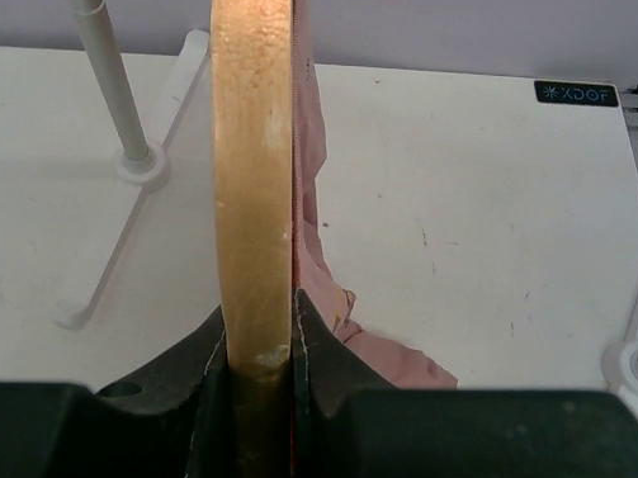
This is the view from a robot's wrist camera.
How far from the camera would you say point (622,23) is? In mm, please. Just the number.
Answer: 588
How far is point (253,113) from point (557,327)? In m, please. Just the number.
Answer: 0.550
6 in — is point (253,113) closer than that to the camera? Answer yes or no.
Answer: yes
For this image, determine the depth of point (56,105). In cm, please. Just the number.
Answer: 56.7
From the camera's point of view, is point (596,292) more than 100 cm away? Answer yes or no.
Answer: no
